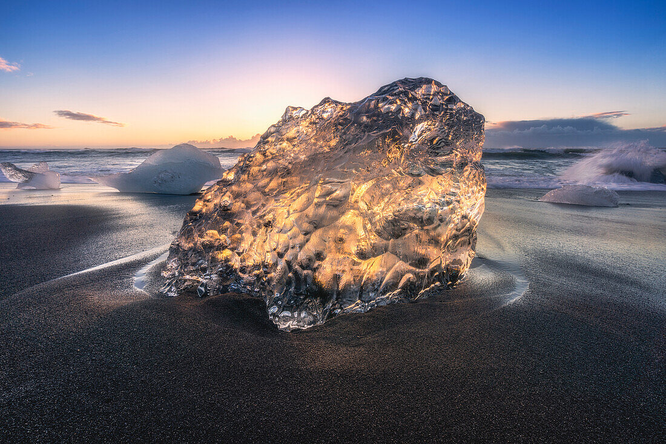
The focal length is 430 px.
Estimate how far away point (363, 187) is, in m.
1.471
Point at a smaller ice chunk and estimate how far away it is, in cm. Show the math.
Location: (168, 172)
Edges: (90, 178), (219, 164)
Apparent span = √((219 − 90)² + (178 − 164)²) = 130 px
True span ≈ 120.0 cm
Distance from the camera = focal length × true span ÷ apparent span = 430 × 120.0 ÷ 130 = 396.9 cm
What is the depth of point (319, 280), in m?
1.418
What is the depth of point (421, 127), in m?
1.559
